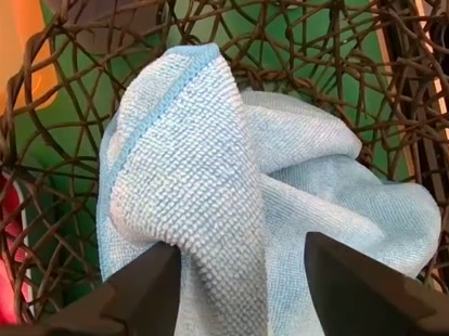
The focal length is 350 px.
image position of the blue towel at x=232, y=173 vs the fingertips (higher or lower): higher
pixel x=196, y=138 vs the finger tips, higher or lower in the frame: higher
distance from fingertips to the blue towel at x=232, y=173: 26 millimetres
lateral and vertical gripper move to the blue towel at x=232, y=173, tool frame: left by 2 millimetres, up by 25 millimetres
